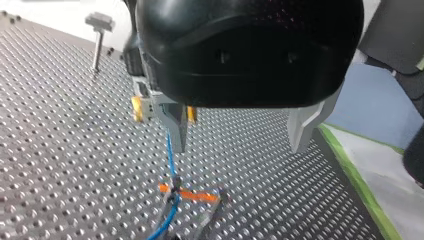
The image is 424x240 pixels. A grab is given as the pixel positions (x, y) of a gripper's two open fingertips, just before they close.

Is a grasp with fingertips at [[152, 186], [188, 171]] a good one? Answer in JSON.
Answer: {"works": true}

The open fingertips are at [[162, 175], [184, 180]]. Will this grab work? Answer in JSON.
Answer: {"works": true}

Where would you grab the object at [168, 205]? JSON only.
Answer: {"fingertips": [[162, 183], [186, 189]]}

